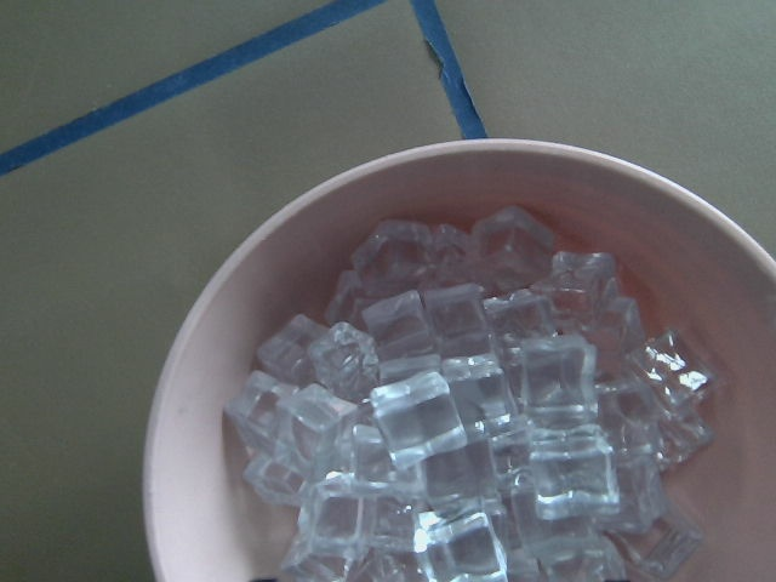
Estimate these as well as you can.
1. Not the length, the width: how wide is the ice at [416, 415] (cm)? Reply in plain English.
I'd estimate 2.4 centimeters.
2. How far from the ice at [416, 415] is the pink bowl at [701, 279] (cm)? Reply in plain English.
Somewhere around 10.0 centimeters.
3. Quick one: depth of the ice at [416, 415] (cm)? Reply in plain English.
Looks like 17.5 centimeters.
